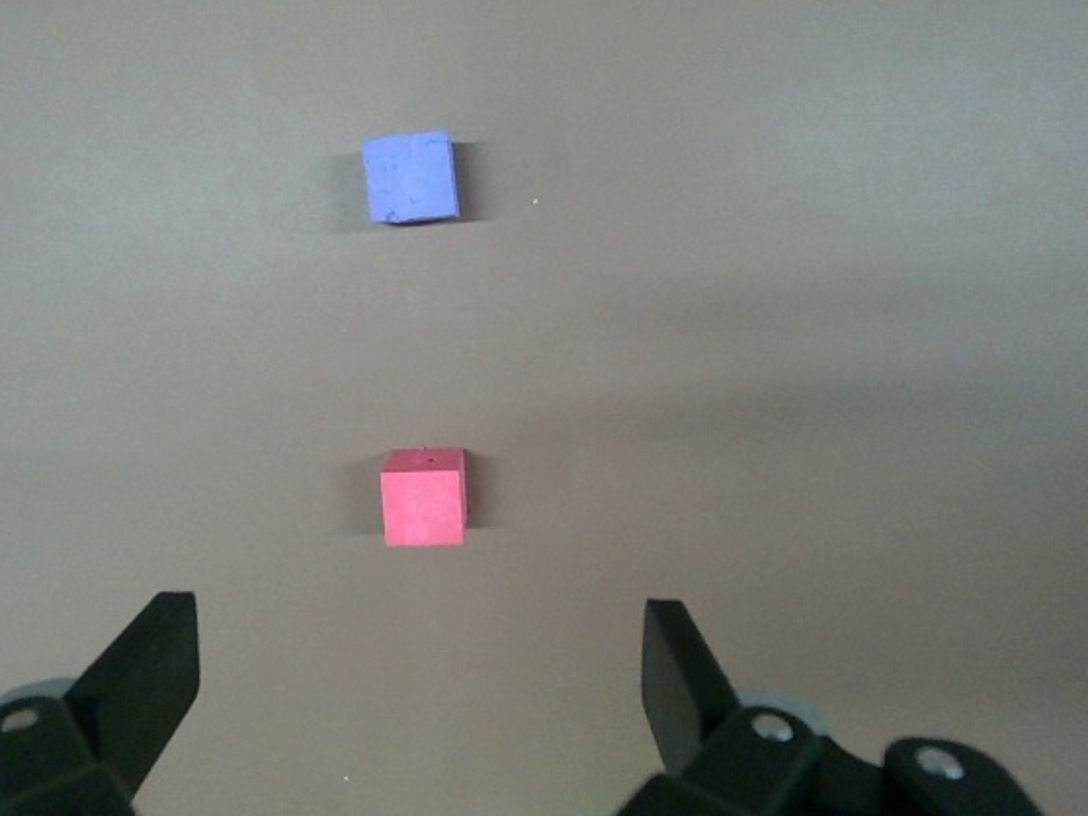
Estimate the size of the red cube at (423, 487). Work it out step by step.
Physical size ≈ 7.8 cm
Edge pixels: (422, 447), (425, 545)
Size in pixels = √((425 - 422)² + (545 - 447)²) = 98 px
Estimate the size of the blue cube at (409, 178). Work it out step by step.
Physical size ≈ 6.4 cm
Edge pixels: (366, 183), (456, 173)
Size in pixels = √((456 - 366)² + (183 - 173)²) = 91 px
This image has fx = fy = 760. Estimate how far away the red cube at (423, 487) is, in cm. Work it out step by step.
Depth = focal length · physical size / size in pixels = 760 · 7.8 / 98 = 60.5 cm
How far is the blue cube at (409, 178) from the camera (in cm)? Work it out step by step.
Depth = focal length · physical size / size in pixels = 760 · 6.4 / 91 = 53.5 cm
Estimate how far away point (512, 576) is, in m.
0.64
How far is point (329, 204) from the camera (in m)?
0.60
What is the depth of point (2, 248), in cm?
61.1
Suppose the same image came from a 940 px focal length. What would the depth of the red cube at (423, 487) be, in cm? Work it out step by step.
Depth = focal length · physical size / size in pixels = 940 · 7.8 / 98 = 74.8 cm
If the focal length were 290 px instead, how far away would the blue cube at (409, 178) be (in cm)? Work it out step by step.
Depth = focal length · physical size / size in pixels = 290 · 6.4 / 91 = 20.4 cm
